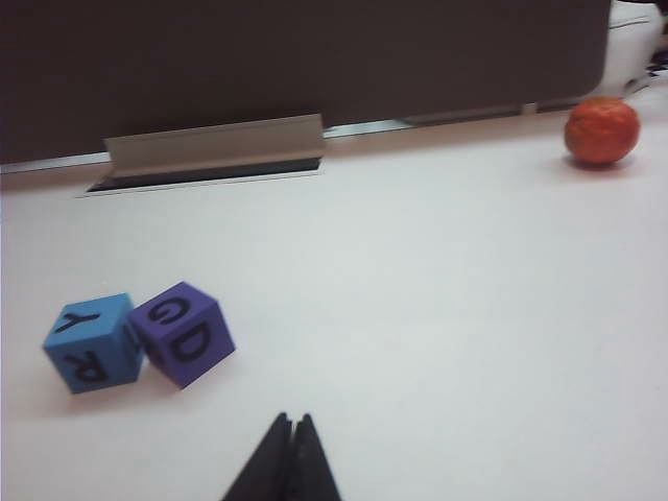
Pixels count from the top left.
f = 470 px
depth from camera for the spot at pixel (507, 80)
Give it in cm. 71 cm
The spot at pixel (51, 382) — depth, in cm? 38 cm
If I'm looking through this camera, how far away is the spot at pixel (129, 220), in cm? 63 cm
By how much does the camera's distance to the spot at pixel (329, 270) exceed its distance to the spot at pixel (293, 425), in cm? 15 cm
